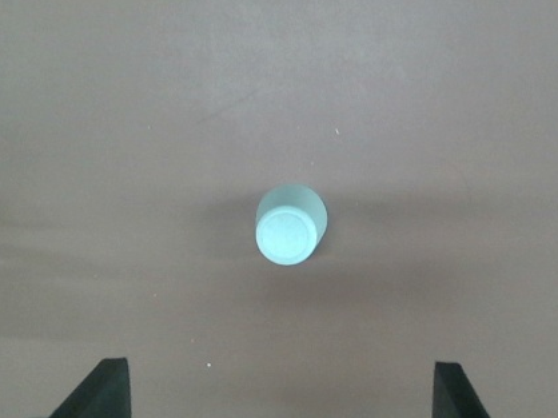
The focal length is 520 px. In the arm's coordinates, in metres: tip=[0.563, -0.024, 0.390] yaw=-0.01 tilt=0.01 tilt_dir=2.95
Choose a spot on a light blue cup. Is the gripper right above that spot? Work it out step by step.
Light blue cup: pixel (293, 211)
Going straight down, the gripper lands at: (311, 209)
Offset right in the picture ≈ -0.016 m
Offset up in the picture ≈ 0.001 m
Picture right, in the arm's axes = (cos(yaw), sin(yaw)) = (cos(-0.01), sin(-0.01)) = (1.000, -0.010)
Picture up, in the arm's axes = (-sin(yaw), cos(yaw)) = (0.010, 1.000)
Move = offset right × picture right + offset up × picture up = -0.016 × (1.000, -0.010) + 0.001 × (0.010, 1.000) = (-0.016, 0.001) m
New position = tip + move = (0.563, -0.024) + (-0.016, 0.001) = (0.547, -0.023) m
Distance to move = √((-0.016)² + 0.001²) = 0.016 m
Lined up (within 0.02 m)? 0.016 < 0.02, so yes
